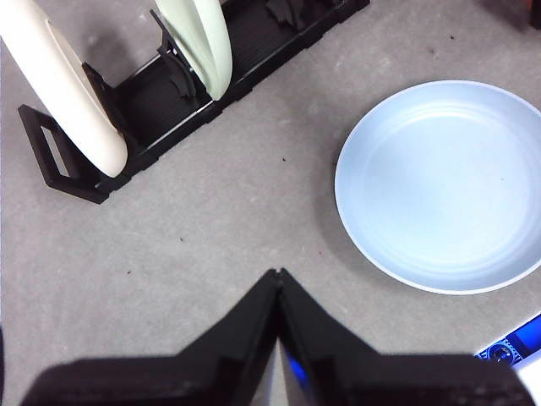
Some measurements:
The depth at the spot at pixel <208, 97> is 0.439 m.
Measured point to point, the spot at pixel <208, 97> and the spot at pixel <375, 212> are 0.227 m apart.
In camera coordinates, the spot at pixel <412, 289> has a depth of 0.353 m.
The spot at pixel <128, 268> appears at a camera distance of 0.441 m.
Measured from the camera, the spot at pixel <150, 288> is 0.427 m away.
The depth of the spot at pixel <485, 342> is 0.327 m.
The distance between the lens and the spot at pixel <375, 212> is 0.373 m.
The camera is separated from the spot at pixel <394, 98> by 0.382 m.
